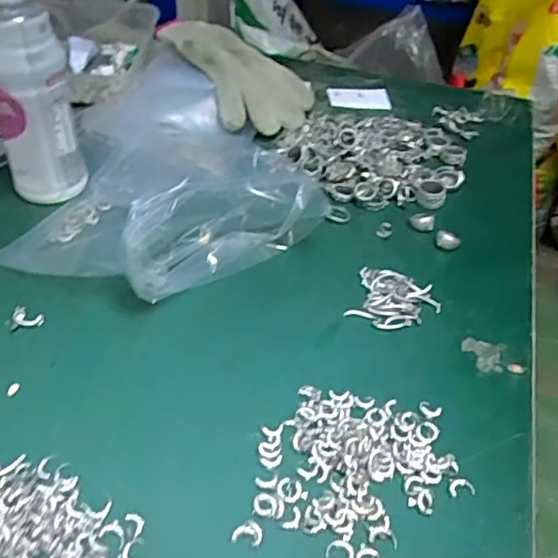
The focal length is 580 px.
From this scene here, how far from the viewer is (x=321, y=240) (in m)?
0.53

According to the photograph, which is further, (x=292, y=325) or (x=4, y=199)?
(x=4, y=199)

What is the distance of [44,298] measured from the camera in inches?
17.43

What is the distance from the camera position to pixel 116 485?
34.5 cm

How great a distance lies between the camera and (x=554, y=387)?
53.40 inches

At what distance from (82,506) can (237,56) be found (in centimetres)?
50.4

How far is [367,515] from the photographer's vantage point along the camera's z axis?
1.117 ft

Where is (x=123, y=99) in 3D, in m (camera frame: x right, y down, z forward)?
(-0.177, -0.205, 0.661)

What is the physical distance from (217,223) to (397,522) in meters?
0.28

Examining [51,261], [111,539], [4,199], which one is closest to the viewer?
[111,539]

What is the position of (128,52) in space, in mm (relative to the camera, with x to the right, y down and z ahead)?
(-181, -272, 696)

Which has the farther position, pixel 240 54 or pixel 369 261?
pixel 240 54

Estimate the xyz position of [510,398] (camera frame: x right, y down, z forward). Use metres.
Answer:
(0.164, 0.085, 0.416)

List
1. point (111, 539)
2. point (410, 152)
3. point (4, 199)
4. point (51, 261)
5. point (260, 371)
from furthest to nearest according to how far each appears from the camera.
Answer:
1. point (410, 152)
2. point (4, 199)
3. point (51, 261)
4. point (260, 371)
5. point (111, 539)

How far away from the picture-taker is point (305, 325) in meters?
0.45

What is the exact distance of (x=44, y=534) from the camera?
0.32 m

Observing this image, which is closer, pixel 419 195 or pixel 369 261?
pixel 369 261

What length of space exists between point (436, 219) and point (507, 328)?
13.0cm

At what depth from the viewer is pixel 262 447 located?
0.37 m

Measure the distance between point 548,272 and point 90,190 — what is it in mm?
1550

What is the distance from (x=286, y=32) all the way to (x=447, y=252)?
4.498 feet

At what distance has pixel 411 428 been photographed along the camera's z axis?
0.39 metres

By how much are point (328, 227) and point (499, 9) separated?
1111 millimetres
